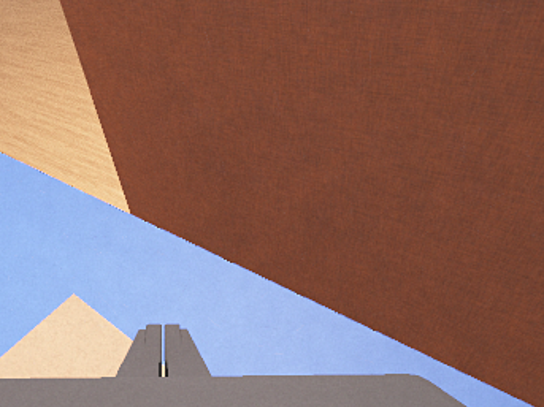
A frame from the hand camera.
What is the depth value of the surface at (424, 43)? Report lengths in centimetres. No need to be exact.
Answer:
53 centimetres
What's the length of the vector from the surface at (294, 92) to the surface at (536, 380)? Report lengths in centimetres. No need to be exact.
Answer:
57 centimetres
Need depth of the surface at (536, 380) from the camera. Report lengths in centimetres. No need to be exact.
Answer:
76 centimetres
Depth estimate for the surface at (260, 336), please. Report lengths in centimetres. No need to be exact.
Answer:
27 centimetres
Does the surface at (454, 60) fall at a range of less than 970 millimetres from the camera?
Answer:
Yes
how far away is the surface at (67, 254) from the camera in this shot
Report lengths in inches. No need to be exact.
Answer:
12 inches
